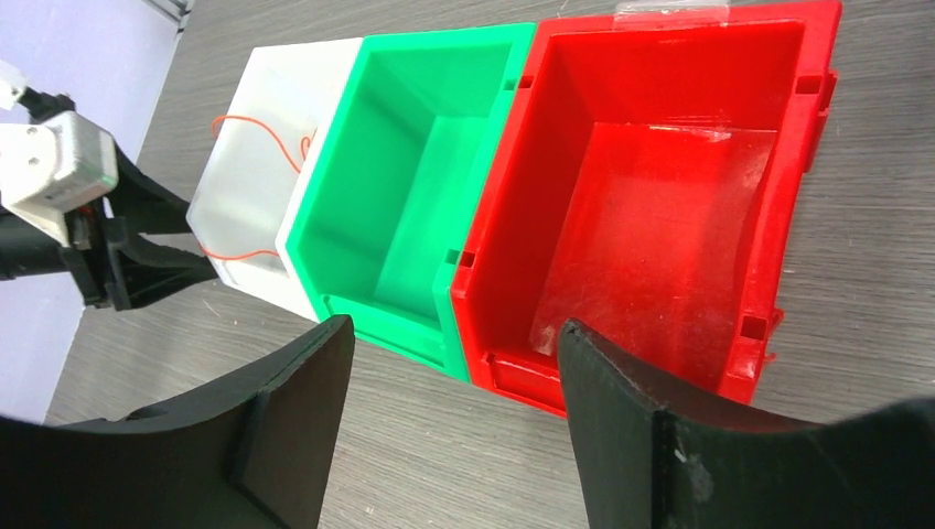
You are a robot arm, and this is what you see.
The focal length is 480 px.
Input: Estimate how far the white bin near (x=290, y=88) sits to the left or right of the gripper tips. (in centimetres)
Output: Compared with the fingertips, the white bin near (x=290, y=88) sits off to the side by 13.3 cm left.
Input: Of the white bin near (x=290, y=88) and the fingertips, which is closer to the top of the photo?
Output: The white bin near (x=290, y=88) is closer to the top edge than the fingertips.
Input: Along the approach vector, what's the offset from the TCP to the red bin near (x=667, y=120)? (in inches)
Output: The approach-axis offset between the TCP and the red bin near (x=667, y=120) is 5.8 in.
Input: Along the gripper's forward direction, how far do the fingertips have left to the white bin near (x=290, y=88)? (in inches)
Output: The approach-axis offset between the TCP and the white bin near (x=290, y=88) is 10.7 in.
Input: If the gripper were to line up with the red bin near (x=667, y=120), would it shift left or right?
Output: For alignment with the red bin near (x=667, y=120), the direction of travel is right.
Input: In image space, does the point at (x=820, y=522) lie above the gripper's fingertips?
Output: No.
